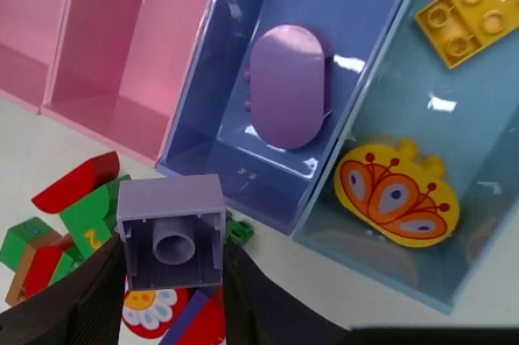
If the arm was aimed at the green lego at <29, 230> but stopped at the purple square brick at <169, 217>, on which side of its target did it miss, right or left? Right.
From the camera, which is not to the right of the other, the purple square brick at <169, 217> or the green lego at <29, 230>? The green lego.
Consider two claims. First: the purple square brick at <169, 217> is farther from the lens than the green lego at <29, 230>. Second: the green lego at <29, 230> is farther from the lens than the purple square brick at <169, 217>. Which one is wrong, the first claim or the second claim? The first claim.
